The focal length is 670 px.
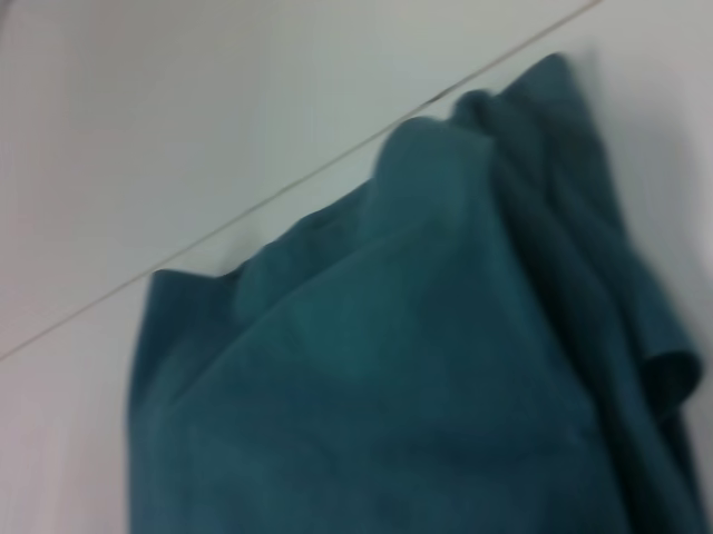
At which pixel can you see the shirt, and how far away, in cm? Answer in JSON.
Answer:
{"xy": [423, 368], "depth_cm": 25.1}

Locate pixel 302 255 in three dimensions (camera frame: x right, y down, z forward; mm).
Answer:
(-31, -8, 347)

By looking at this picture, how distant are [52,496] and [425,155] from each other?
14.16 inches

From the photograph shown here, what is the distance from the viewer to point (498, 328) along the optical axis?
0.783 feet

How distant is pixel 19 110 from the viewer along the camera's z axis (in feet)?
2.58

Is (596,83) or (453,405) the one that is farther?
(596,83)

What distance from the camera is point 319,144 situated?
391mm

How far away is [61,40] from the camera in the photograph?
2.496 ft

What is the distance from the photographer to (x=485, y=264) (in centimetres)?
24.6

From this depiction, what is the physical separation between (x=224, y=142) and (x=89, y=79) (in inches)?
11.24

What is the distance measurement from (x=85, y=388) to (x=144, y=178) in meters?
0.16

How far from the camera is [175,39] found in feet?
1.85

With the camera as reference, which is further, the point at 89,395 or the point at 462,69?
the point at 89,395

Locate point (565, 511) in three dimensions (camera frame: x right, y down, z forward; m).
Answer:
(0.063, 0.075, 0.211)

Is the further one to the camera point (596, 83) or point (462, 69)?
point (462, 69)

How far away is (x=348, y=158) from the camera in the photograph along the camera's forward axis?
1.212ft

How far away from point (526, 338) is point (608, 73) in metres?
0.12

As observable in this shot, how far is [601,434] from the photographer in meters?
0.22
